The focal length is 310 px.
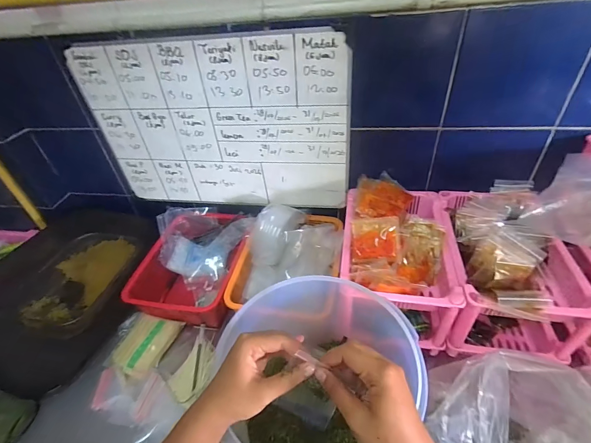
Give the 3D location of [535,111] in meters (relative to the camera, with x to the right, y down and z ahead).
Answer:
(0.449, -0.207, 0.586)

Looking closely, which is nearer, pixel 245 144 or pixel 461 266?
pixel 461 266

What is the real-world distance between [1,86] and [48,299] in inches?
20.78

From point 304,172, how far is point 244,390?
0.53 metres

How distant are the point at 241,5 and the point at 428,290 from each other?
2.001ft

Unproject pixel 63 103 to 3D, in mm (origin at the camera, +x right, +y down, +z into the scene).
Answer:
(-656, -334, 884)

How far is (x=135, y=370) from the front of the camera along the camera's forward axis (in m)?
0.63

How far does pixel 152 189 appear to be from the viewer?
863 millimetres

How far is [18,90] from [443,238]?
41.74 inches

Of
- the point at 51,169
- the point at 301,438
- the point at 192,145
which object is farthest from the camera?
the point at 51,169

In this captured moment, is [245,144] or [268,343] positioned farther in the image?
[245,144]

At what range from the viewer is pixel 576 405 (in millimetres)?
458

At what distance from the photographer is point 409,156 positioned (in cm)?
68.1

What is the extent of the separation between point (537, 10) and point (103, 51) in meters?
0.78

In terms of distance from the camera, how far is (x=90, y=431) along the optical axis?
0.67 meters

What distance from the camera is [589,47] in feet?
1.66

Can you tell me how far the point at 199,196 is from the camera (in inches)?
33.28

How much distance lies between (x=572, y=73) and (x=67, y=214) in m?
1.22

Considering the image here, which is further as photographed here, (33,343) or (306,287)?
(33,343)

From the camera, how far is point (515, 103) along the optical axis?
0.59 meters

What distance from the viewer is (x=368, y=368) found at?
0.29m

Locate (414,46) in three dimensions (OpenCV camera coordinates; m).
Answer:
(0.210, -0.310, 0.555)

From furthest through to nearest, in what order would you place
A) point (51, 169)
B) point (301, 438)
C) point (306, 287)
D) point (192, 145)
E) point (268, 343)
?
point (51, 169) > point (192, 145) > point (306, 287) > point (301, 438) > point (268, 343)
